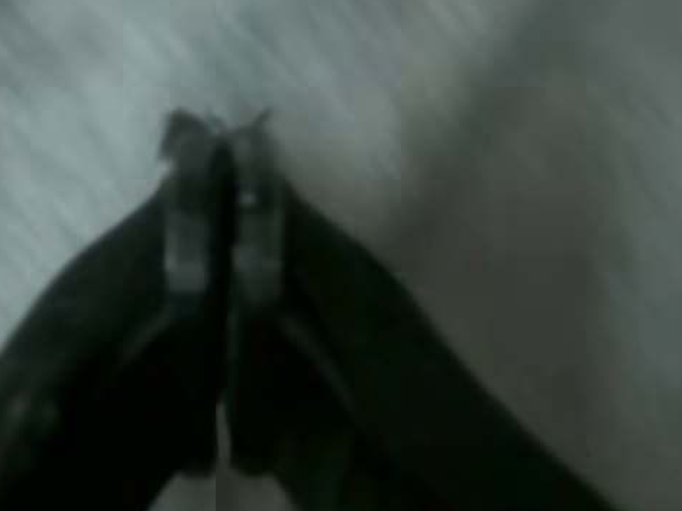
What distance separates point 210,45 from the camera? Round it. Reply in plain English.
Answer:
It's 16 cm away.
Which is closest to the camera between point 230,77 and point 404,397? Reply in plain English.
Answer:
I'd say point 404,397.
Check which of point 228,0 and point 469,443 is farther from the camera. Reply in plain English.
Answer:
I'd go with point 228,0.
Camera distance of point 215,57? Round it. Reply in plain English.
Answer:
Its depth is about 16 cm.
Quick one: depth of point 342,22? Round it. Reply in plain English.
Answer:
Approximately 16 cm.
Report the point-to-point distance between point 228,0 and point 469,443. Round it. Reply in plain English.
Answer:
Estimated: 12 cm.
